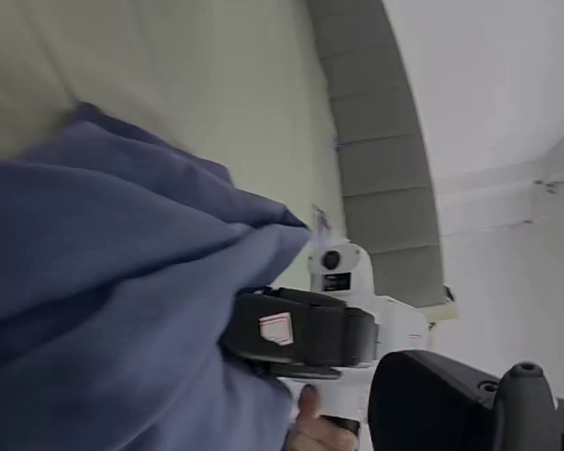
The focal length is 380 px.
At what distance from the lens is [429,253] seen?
1.052m

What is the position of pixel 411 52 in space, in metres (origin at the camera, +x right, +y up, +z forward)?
(0.756, 0.889, 1.928)

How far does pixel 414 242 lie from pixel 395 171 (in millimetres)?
205

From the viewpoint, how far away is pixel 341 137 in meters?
1.124

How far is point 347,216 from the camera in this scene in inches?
42.95

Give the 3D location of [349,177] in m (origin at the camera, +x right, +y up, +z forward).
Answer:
(0.197, 0.133, 1.107)

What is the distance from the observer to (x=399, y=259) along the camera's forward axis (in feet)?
3.470

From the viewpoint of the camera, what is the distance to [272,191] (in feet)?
1.507

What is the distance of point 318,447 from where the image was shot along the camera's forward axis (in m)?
0.279

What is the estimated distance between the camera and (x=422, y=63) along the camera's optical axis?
2023 millimetres

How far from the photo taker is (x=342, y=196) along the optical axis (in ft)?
3.609

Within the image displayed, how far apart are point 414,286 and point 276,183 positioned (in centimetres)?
70.4

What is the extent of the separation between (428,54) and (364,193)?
132.5cm

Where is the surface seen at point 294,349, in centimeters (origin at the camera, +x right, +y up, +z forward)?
(0.9, -6.3, 19.4)

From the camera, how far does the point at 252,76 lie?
0.433 meters
